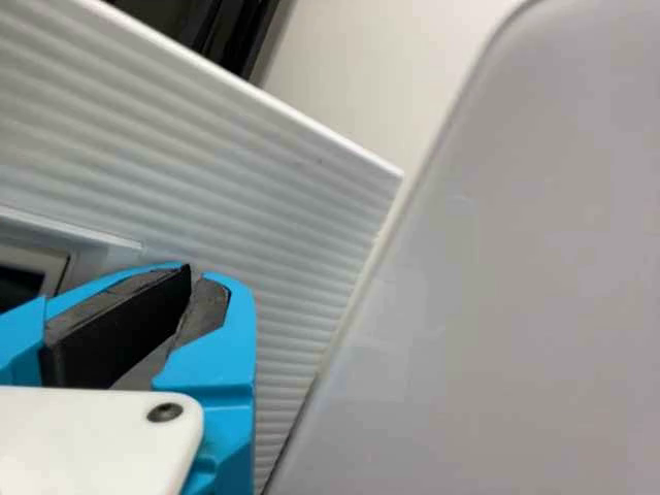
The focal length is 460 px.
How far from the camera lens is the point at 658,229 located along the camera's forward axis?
0.128 meters

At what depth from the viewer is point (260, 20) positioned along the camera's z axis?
719 millimetres
